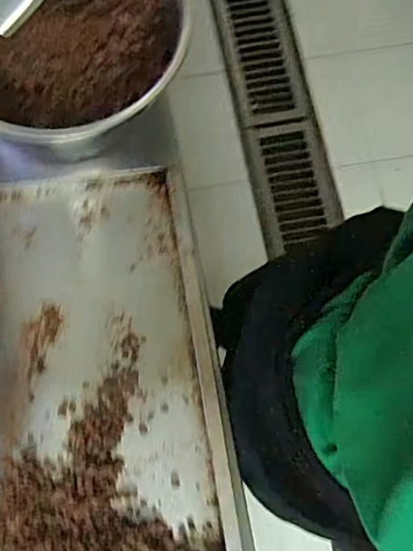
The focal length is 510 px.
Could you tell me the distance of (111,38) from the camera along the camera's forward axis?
26.81 inches

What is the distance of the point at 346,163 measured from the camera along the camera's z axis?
5.790 feet

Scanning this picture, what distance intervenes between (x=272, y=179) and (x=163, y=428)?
4.002 feet

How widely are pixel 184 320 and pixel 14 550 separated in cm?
34.9

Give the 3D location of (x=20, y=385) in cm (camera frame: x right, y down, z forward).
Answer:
(-24.4, 14.5, 62.6)

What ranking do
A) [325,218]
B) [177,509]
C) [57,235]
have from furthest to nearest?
[325,218] → [57,235] → [177,509]

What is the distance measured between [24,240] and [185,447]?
348 millimetres

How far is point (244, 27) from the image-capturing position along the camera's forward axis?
6.265 feet

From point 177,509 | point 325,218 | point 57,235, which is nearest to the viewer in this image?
point 177,509

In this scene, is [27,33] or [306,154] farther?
[306,154]

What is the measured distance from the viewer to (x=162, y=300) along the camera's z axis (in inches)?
26.66

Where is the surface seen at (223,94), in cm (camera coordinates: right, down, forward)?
(4.3, -61.4, 184.2)

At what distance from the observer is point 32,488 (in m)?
0.58

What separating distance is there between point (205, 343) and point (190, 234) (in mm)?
143

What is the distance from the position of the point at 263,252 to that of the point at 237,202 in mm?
187

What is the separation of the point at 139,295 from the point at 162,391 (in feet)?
0.43

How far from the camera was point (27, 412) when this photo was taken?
61.7 centimetres

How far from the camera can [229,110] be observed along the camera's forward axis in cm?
188.6

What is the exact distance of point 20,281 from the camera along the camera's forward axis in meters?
0.66

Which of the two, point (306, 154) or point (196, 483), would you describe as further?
point (306, 154)

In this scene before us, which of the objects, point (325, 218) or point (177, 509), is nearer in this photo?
point (177, 509)

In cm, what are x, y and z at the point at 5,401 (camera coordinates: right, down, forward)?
(-26.2, 16.5, 61.9)

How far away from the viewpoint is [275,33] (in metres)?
1.95
